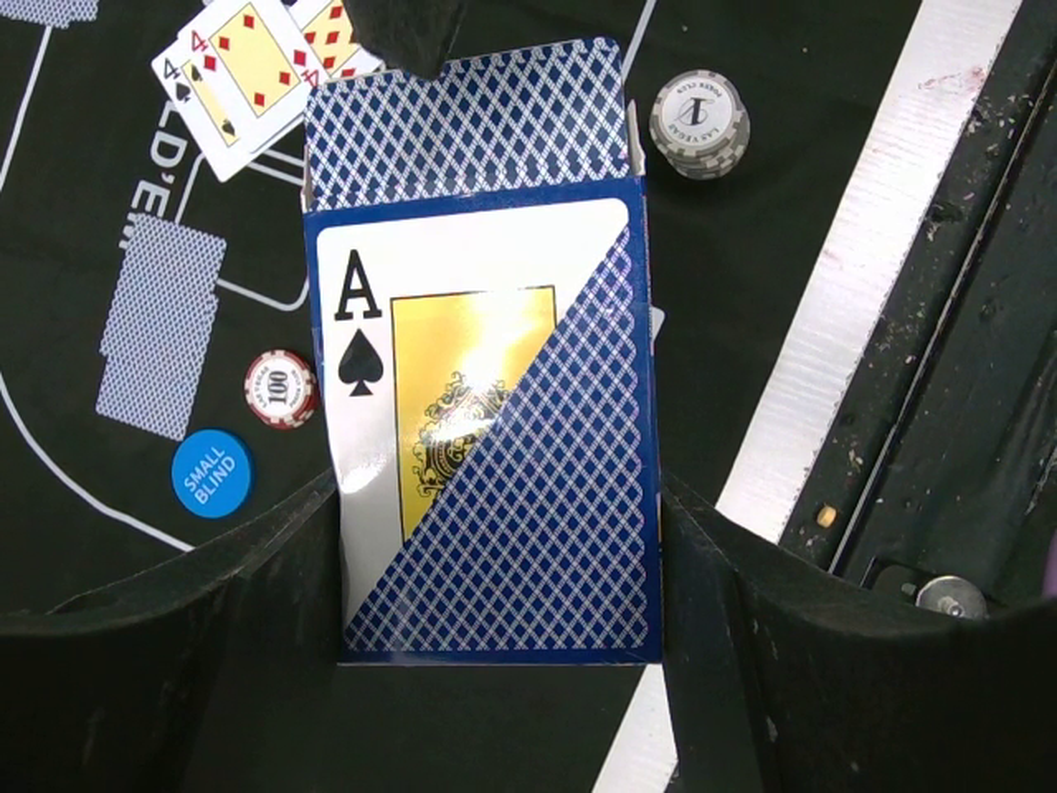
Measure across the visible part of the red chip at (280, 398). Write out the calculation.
Physical span ≈ 4.3 cm
Edge pixels: (280, 351), (280, 428)
Span in pixels = 428 − 351 = 77 px
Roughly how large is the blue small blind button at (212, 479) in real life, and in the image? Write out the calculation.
Physical span ≈ 5.0 cm
Edge pixels: (212, 430), (212, 517)
Span in pixels = 517 − 430 = 87 px
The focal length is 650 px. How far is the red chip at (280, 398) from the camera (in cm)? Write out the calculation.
Distance = focal length × physical span ÷ span in pixels = 650 × 4.3 ÷ 77 = 36.3 cm
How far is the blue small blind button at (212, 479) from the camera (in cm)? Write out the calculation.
Distance = focal length × physical span ÷ span in pixels = 650 × 5.0 ÷ 87 = 37.4 cm
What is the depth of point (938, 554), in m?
0.306
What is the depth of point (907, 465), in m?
0.311
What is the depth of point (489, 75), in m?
0.120
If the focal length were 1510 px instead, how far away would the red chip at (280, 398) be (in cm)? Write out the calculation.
Distance = focal length × physical span ÷ span in pixels = 1510 × 4.3 ÷ 77 = 84.3 cm
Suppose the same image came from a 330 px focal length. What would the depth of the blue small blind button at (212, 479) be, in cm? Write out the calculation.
Distance = focal length × physical span ÷ span in pixels = 330 × 5.0 ÷ 87 = 19.0 cm
